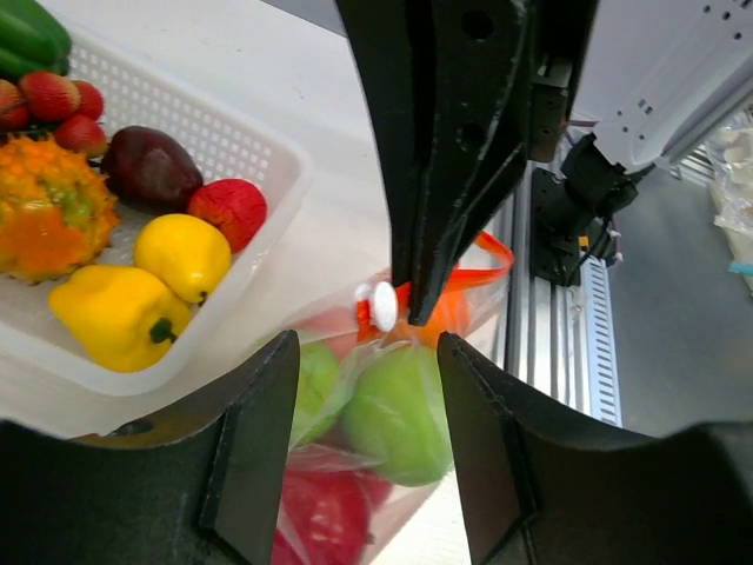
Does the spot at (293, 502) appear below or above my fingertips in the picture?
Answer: The spot at (293, 502) appears below the fingertips in the picture.
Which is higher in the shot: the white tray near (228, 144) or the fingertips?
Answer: The white tray near (228, 144) is higher in the shot.
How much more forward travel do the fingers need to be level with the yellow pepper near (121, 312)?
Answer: Approx. 11.0 cm.
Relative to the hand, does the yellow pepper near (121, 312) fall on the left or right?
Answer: Left, that's it.
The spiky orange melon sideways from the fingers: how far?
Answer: It comes to 22.1 cm left.
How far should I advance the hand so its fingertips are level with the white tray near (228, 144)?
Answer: Around 29.6 cm to go.
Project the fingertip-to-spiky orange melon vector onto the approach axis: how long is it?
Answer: 15.7 cm from the fingertips.
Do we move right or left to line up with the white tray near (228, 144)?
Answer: Left, that's it.
